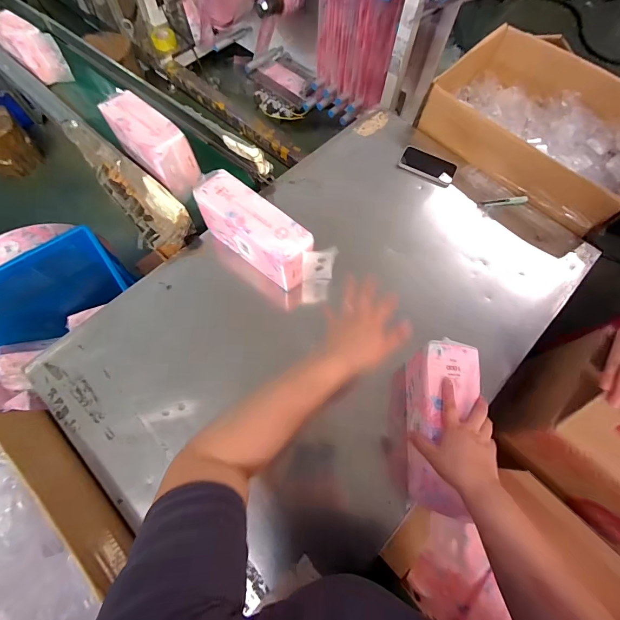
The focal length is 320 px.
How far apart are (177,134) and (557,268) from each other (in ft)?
3.12

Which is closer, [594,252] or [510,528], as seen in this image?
[510,528]

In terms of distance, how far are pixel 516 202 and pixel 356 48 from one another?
1129mm

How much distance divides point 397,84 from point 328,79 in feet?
1.62

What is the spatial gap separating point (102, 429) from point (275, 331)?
0.39 m

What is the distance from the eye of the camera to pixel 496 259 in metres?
0.79

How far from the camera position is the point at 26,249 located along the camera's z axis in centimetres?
115.2

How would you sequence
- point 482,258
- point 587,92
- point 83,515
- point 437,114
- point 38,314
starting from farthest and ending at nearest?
point 38,314 → point 587,92 → point 437,114 → point 482,258 → point 83,515

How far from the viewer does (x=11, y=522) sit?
19.94 inches

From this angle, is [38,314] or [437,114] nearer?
[437,114]

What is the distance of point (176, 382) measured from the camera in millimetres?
638

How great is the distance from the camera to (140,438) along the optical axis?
60.2cm

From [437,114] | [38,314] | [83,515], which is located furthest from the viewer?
[38,314]

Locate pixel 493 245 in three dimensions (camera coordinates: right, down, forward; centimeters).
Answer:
(45.7, -16.1, 79.5)

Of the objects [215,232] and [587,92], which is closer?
[215,232]

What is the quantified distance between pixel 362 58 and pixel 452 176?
38.90 inches

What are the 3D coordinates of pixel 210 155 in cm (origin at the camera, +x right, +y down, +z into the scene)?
(-28.2, -43.7, 90.2)

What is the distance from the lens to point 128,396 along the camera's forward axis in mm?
634

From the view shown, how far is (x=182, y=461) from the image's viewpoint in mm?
371

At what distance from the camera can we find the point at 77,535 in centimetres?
57.7

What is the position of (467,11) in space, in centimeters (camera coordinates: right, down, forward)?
(74.7, -141.6, 151.0)

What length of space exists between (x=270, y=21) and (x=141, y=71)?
3.255 ft

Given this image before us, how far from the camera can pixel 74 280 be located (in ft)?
4.50
